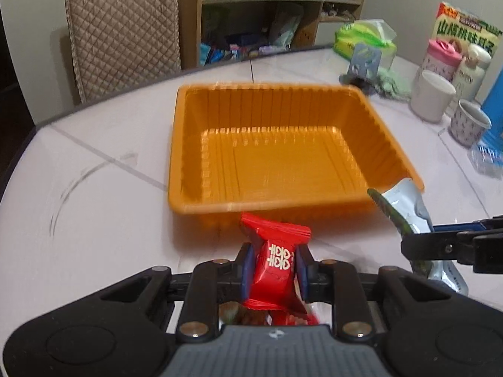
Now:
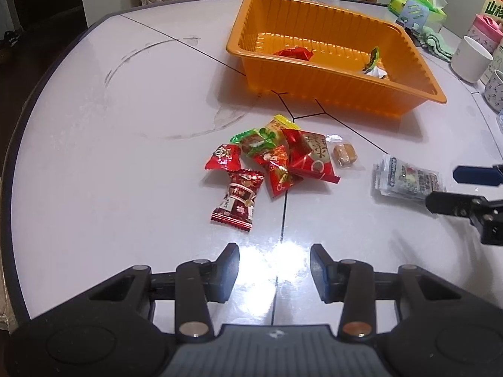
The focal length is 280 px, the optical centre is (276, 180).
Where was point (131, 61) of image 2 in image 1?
[70, 200]
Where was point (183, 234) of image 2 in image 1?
out of view
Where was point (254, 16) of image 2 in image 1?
[193, 115]
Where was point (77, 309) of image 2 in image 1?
on the gripper
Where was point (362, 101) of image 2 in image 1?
[333, 208]
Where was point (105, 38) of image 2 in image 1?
[39, 164]
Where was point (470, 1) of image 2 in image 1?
[411, 13]
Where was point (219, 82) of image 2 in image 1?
[171, 221]
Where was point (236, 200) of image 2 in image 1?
out of view
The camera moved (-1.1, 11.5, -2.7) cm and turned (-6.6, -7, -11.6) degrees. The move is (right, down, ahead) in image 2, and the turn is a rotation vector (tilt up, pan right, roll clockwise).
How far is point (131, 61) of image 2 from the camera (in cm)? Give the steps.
Same point in image 1: (70, 200)
Lens distortion: too large to triangulate
Depth by eye ≈ 34.0 cm
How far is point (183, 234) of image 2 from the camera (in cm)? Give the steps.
Same point in image 1: out of view, so can't triangulate
Depth by eye ≈ 22.6 cm
